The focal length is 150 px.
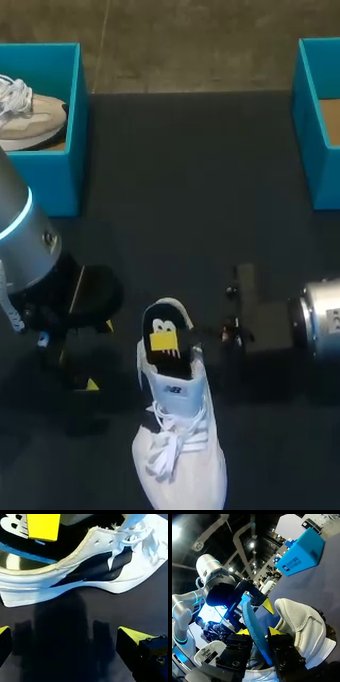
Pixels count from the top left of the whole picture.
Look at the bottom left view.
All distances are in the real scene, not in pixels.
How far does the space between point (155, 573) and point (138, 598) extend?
0.059 m

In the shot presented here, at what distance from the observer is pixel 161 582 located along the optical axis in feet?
0.762

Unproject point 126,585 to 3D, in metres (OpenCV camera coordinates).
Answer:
(0.059, -0.016, 0.203)

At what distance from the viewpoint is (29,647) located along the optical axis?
182 millimetres

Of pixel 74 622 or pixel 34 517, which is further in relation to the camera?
pixel 74 622

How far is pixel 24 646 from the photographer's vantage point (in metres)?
0.182

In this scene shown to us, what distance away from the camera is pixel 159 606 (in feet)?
0.732

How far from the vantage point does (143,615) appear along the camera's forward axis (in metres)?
0.216

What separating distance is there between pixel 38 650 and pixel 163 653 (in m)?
0.157

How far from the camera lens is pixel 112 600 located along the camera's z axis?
212 millimetres

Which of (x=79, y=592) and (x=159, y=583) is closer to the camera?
(x=79, y=592)

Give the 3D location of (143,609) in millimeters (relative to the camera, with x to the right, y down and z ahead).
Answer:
(92, 21, 218)

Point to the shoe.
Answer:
(81,552)

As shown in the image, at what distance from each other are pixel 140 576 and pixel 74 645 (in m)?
0.131

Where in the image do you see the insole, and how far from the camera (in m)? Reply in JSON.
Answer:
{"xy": [6, 521], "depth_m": 0.083}

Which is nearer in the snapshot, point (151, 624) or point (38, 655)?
point (38, 655)

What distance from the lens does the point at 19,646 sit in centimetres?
18.0

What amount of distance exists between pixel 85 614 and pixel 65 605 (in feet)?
0.101

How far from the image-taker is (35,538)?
8.8 centimetres
